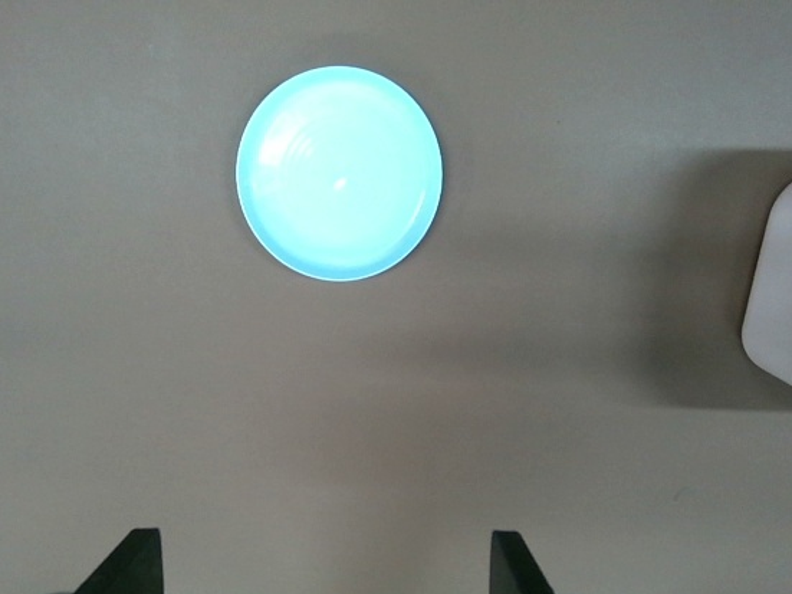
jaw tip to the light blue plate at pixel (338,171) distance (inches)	16.3
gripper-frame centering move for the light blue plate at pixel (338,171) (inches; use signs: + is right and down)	(-0.4, -7.7)
